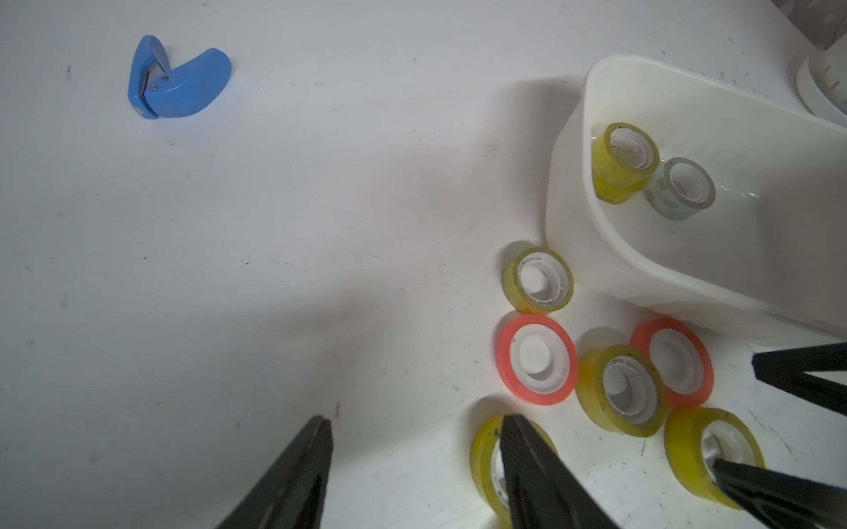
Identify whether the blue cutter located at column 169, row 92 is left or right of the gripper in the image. From what I can see, left.
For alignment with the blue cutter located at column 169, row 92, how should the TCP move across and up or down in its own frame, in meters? In the gripper frame, pointing the fingers straight at the blue cutter located at column 169, row 92 calls for a shift of 0.169 meters left and 0.091 meters up.
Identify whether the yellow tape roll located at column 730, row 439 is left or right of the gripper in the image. From what I can see, right.
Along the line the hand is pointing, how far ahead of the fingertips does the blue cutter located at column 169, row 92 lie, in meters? I'd say 0.165 meters.
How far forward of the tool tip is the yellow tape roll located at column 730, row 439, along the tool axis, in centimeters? Looks like 5.4 centimeters.
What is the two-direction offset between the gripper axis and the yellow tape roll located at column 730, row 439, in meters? Move the gripper 0.195 meters right and 0.089 meters down.
